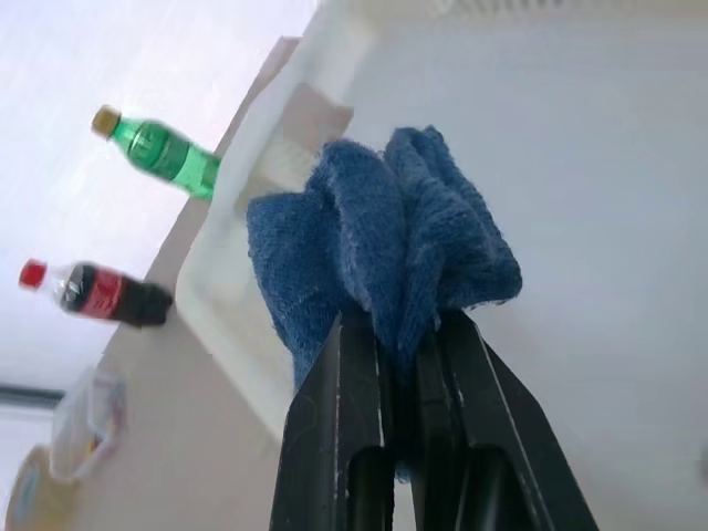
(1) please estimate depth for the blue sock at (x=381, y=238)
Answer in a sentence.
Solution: The distance between the lens and the blue sock at (x=381, y=238) is 8.1 centimetres.
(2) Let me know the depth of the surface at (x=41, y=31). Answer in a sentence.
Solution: Relative to the camera, the surface at (x=41, y=31) sits at a depth of 57.4 centimetres.
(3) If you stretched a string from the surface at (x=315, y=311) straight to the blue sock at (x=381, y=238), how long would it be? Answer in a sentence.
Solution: The actual distance between the surface at (x=315, y=311) and the blue sock at (x=381, y=238) is close to 2.6 centimetres.
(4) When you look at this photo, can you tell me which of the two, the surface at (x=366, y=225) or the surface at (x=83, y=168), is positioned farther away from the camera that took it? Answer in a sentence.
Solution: Between the surface at (x=366, y=225) and the surface at (x=83, y=168), the greater distance from the camera belongs to the surface at (x=83, y=168).
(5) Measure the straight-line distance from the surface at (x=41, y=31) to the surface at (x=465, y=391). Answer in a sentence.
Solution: The vector from the surface at (x=41, y=31) to the surface at (x=465, y=391) has a length of 74.0 centimetres.
